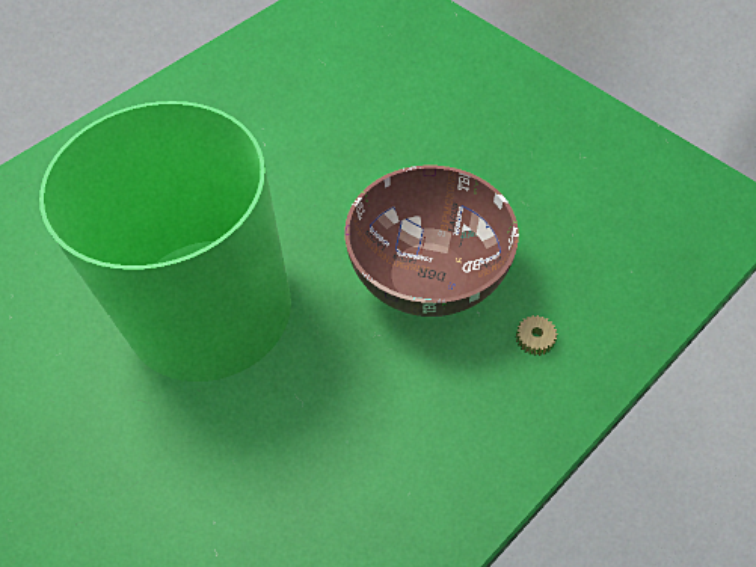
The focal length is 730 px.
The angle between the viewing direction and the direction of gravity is 34°.
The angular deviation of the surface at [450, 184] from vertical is 12°.
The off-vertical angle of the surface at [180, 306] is 1°.
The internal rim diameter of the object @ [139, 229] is 123 mm.
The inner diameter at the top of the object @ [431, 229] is 114 mm.
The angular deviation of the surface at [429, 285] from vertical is 90°.
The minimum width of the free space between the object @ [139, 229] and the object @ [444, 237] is 44 mm.
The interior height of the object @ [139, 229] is 135 mm.
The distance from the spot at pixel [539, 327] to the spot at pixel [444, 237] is 105 mm.
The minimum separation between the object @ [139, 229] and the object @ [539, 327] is 166 mm.
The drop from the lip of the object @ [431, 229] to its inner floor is 53 mm.
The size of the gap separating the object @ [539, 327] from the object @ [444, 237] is 32 mm.
